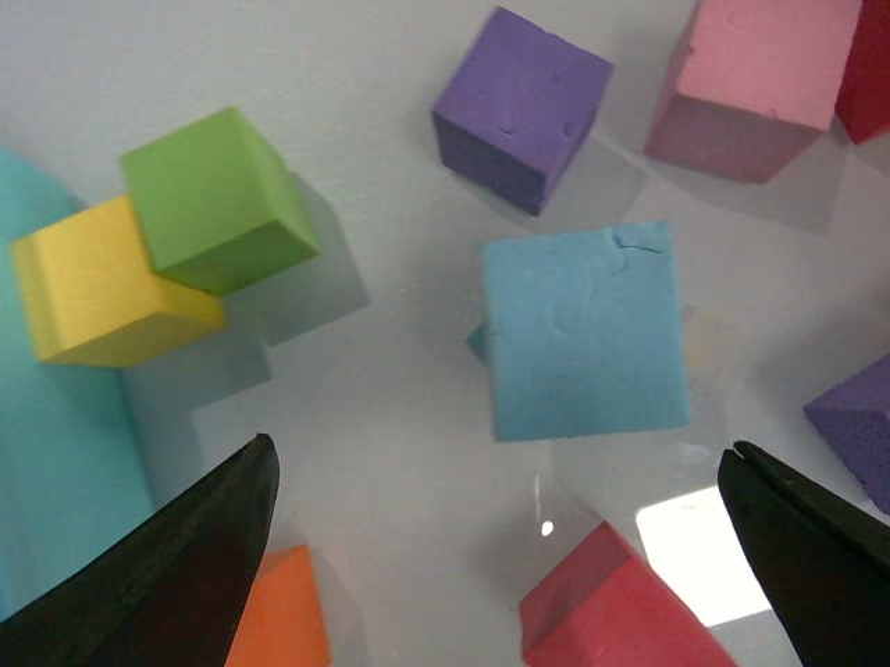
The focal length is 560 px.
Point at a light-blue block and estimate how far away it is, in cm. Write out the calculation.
Pixel: (586, 334)
Endpoints: (574, 234), (592, 434)
Apparent size = √((592 - 574)² + (434 - 234)²) = 201 px
Actual size ≈ 6.2 cm
Depth = focal length × actual size / apparent size = 560 × 6.2 / 201 = 17.3 cm
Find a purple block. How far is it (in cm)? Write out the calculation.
Pixel: (515, 114)
Endpoints: (477, 180), (557, 37)
Apparent size = √((557 - 477)² + (180 - 37)²) = 164 px
Actual size ≈ 7.3 cm
Depth = focal length × actual size / apparent size = 560 × 7.3 / 164 = 24.9 cm
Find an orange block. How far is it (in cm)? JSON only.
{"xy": [280, 632], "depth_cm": 22.7}
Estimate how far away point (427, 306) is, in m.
0.297
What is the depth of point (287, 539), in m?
0.287
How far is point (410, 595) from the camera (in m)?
0.278
